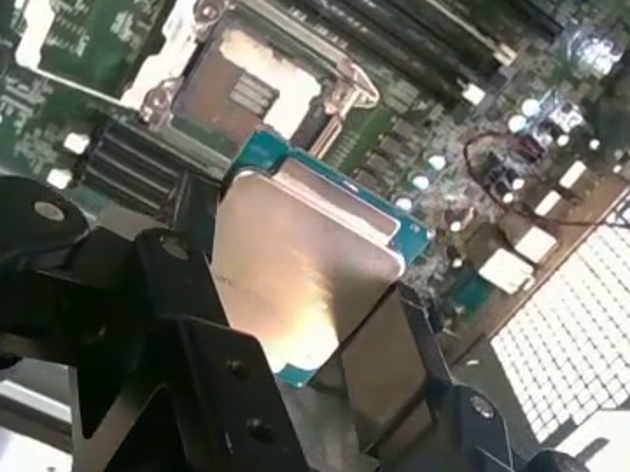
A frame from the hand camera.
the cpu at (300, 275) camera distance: 14.6 cm
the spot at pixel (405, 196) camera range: 35.1 cm
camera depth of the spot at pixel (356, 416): 13.9 cm
